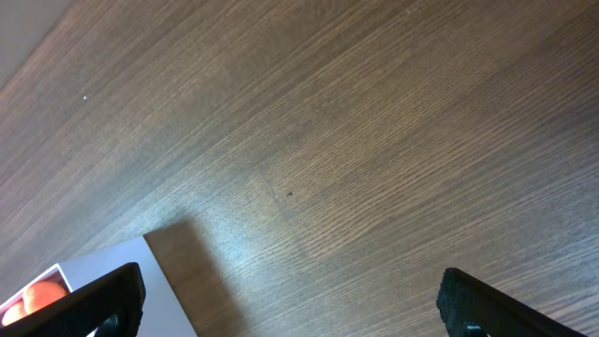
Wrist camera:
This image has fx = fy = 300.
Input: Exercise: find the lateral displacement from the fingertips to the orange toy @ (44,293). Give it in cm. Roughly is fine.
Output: left by 22 cm
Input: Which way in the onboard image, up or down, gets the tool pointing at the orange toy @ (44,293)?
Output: down
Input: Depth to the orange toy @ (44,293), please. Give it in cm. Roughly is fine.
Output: 27 cm
